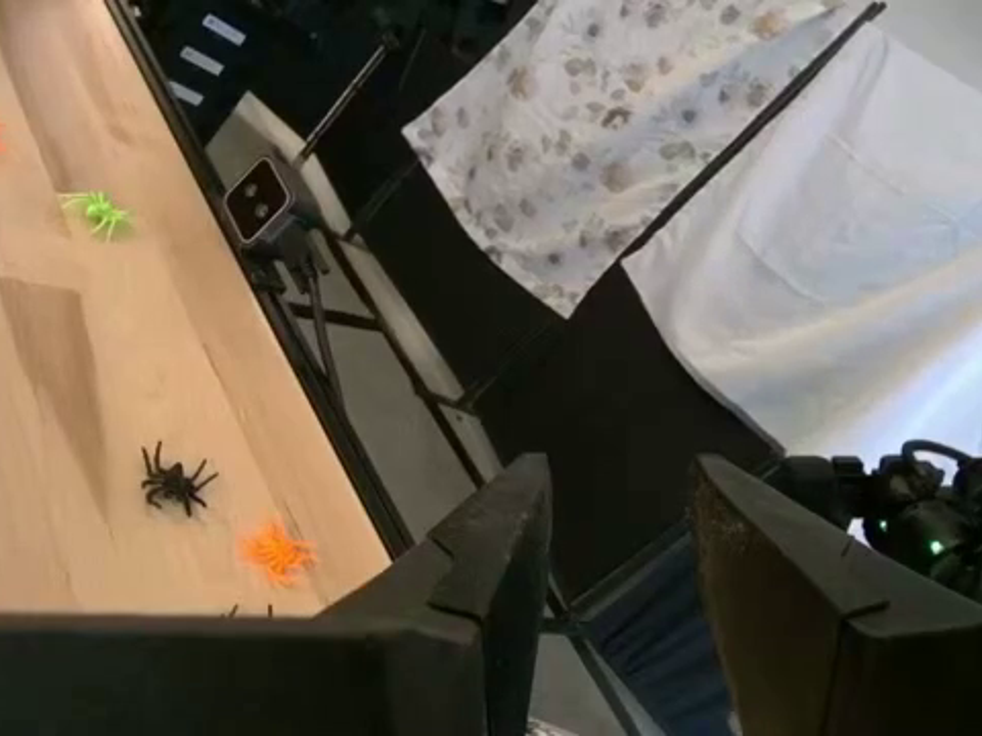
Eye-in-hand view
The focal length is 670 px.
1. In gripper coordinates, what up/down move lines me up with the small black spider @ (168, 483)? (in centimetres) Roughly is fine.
The gripper should go 8 centimetres down.
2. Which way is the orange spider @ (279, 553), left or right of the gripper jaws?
The answer is left.
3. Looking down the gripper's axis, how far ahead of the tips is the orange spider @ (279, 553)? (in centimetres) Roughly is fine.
Approximately 14 centimetres.
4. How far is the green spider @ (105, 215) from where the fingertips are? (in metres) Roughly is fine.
0.35 metres in a straight line.
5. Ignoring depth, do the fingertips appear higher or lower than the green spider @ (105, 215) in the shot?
The fingertips are lower in the shot.
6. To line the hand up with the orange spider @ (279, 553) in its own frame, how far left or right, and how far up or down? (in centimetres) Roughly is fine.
You'd move 13 centimetres left and 11 centimetres down.
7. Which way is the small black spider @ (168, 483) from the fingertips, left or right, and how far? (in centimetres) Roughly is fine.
My estimate is 17 centimetres left.
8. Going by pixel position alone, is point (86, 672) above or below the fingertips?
In the photo, point (86, 672) is below the fingertips.
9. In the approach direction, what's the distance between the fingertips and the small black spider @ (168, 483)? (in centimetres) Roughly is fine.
About 13 centimetres, forward only.
